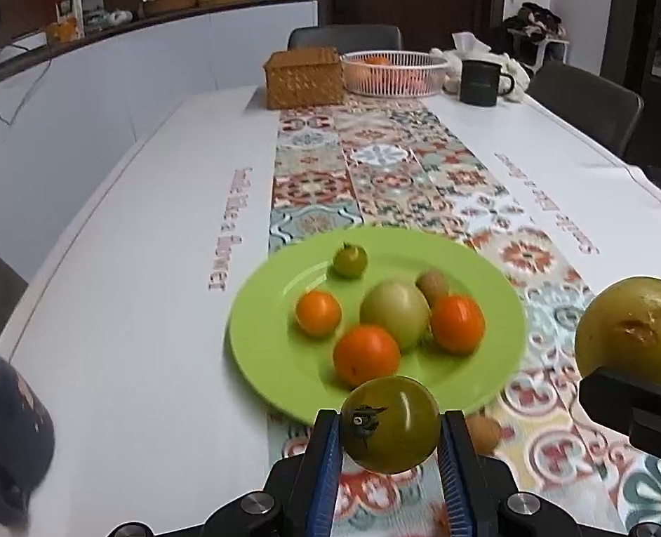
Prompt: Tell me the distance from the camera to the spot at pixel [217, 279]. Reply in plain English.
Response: Looks like 0.390 meters.

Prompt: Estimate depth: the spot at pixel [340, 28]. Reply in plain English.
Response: It's 1.248 meters away.

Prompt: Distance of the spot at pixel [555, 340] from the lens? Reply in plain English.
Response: 0.299 meters or so.

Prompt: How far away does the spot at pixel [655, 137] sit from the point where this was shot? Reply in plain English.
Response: Looks like 1.654 meters.

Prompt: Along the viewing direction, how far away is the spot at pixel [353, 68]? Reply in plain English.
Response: Its depth is about 0.896 meters.

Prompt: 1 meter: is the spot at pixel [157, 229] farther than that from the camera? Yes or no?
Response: no

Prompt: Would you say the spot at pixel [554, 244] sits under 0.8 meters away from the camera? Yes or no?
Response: yes

